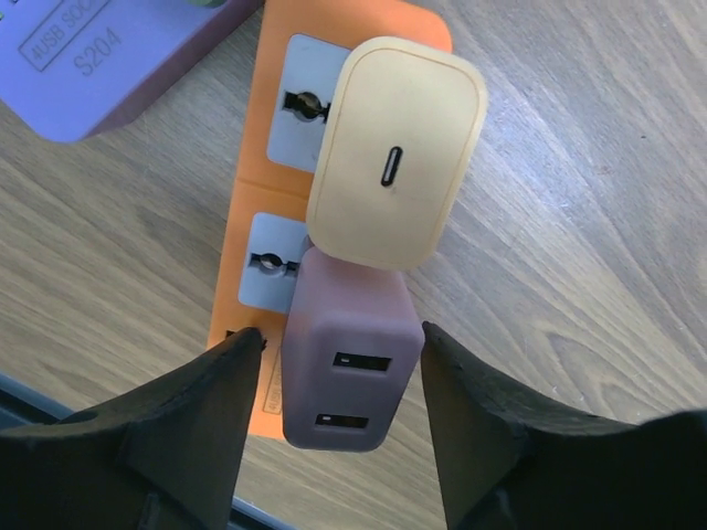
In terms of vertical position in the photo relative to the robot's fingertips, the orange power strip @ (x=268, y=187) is further up.
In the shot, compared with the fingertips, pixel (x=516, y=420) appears lower.
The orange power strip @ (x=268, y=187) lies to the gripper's left.
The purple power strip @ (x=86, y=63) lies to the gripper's left.
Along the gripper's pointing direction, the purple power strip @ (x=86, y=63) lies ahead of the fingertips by 3.2 cm.
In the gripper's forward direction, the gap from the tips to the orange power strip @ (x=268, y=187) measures 1.8 cm.
